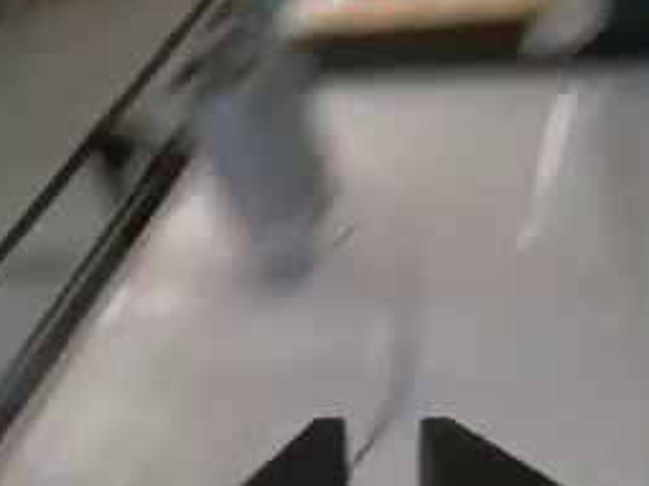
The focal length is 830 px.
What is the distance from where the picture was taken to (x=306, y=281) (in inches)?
22.60

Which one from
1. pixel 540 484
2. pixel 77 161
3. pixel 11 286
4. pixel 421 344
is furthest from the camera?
pixel 77 161

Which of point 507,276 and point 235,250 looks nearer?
point 507,276

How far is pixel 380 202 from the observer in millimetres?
618

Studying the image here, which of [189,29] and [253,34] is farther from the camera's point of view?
[189,29]

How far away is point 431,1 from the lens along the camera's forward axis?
0.82m

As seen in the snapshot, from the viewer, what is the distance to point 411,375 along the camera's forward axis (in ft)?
1.59

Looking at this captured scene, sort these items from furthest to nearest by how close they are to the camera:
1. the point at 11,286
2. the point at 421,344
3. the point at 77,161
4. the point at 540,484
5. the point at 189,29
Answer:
the point at 189,29
the point at 77,161
the point at 11,286
the point at 421,344
the point at 540,484

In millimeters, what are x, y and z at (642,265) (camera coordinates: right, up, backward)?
(194, -14, -505)

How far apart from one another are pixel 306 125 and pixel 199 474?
9.48 inches

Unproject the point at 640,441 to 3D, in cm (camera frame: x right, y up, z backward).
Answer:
(16.1, -10.1, -41.3)

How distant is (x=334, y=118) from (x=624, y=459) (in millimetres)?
409

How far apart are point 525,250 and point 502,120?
0.502ft

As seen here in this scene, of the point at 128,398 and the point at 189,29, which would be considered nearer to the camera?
the point at 128,398

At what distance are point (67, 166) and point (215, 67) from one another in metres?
2.38

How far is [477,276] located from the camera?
536 mm

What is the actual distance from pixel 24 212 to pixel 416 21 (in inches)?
82.09

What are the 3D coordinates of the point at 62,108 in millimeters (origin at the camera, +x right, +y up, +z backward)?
(-965, 493, -3076)

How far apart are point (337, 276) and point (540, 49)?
28.6cm

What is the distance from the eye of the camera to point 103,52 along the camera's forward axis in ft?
10.97

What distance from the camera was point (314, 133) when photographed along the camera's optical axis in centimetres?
57.5

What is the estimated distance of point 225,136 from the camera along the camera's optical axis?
0.50 meters

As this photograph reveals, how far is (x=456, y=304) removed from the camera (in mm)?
521
